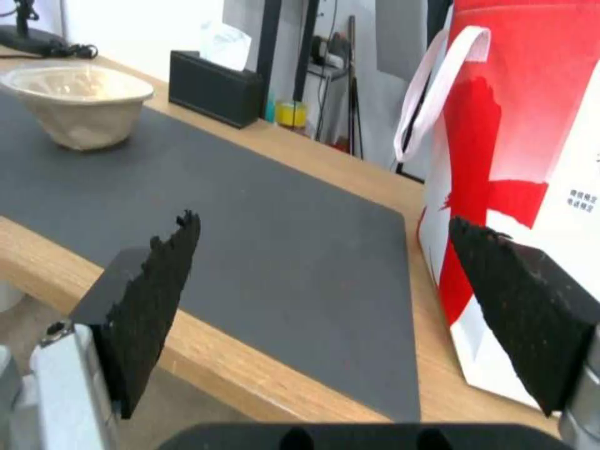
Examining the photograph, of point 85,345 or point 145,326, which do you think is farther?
point 145,326

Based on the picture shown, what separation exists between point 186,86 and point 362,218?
1.643 ft

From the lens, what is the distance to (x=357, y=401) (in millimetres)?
267

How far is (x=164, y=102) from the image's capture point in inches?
29.45

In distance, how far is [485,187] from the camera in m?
0.284

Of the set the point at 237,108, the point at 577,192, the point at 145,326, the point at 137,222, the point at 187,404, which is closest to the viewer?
the point at 145,326

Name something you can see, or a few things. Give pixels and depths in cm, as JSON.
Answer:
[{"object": "red-and-white takeout bag", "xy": [531, 156], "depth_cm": 25.8}, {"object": "beige paper-like bowl", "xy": [78, 103], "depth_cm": 38.4}]

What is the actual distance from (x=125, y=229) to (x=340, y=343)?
27.0cm

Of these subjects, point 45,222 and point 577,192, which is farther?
point 45,222

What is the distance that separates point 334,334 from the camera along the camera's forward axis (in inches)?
12.52

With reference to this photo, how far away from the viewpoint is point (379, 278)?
0.413 m

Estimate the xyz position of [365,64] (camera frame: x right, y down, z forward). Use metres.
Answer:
(0.614, -1.135, 2.792)

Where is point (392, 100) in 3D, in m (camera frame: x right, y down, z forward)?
(0.874, -0.897, 2.827)

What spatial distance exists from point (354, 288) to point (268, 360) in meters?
0.149

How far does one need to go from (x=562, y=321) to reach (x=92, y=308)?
0.117 metres

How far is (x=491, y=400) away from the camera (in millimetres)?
301

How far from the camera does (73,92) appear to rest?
48.9 centimetres

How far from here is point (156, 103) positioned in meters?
0.722
